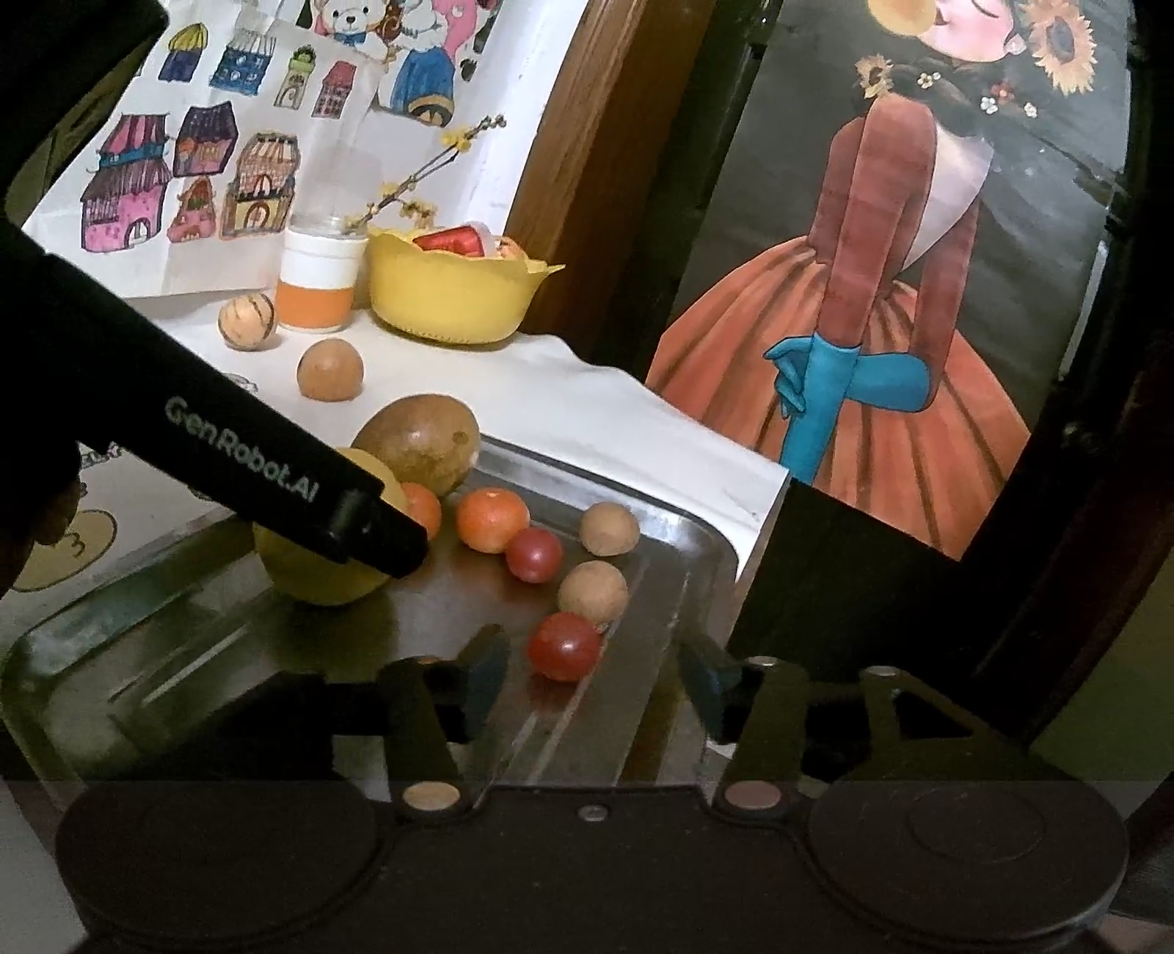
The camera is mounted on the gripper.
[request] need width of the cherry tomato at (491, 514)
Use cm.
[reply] 3.1 cm
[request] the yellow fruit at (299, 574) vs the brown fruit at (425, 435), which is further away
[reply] the brown fruit
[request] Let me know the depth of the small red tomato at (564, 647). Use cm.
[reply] 17.9 cm
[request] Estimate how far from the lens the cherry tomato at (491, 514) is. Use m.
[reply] 0.235 m
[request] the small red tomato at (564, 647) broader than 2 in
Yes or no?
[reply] no
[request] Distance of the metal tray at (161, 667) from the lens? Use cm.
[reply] 12.8 cm
